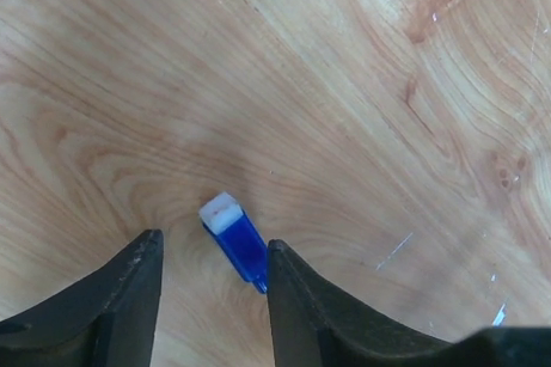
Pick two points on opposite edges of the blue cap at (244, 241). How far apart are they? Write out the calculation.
Physical size: about 1.2 cm
Edge pixels: (226, 255), (257, 232)
Size in pixels = sqrt((257 - 226)^2 + (255 - 232)^2) = 39 px
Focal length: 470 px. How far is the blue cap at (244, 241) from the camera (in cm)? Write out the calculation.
Distance from the camera = focal length * physical size / size in pixels = 470 * 1.2 / 39 = 14.5 cm
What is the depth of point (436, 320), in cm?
22.0
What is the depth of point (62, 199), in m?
0.137
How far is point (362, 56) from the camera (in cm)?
15.8
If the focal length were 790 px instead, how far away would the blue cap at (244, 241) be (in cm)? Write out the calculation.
Distance from the camera = focal length * physical size / size in pixels = 790 * 1.2 / 39 = 24.3 cm
